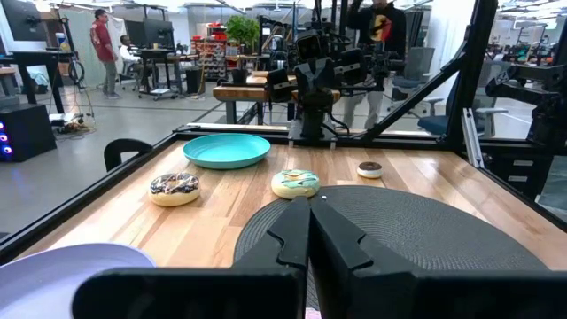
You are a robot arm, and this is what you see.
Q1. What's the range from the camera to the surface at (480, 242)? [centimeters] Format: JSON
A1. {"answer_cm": 38.3}

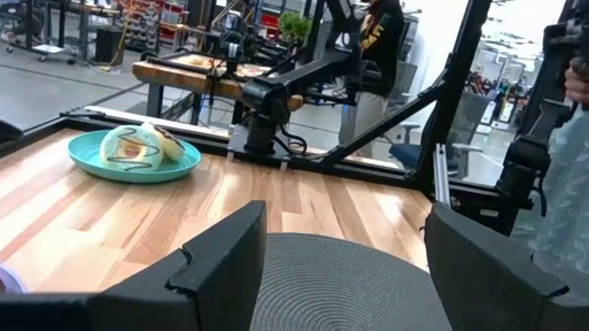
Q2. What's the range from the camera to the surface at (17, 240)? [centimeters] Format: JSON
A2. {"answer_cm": 39.7}

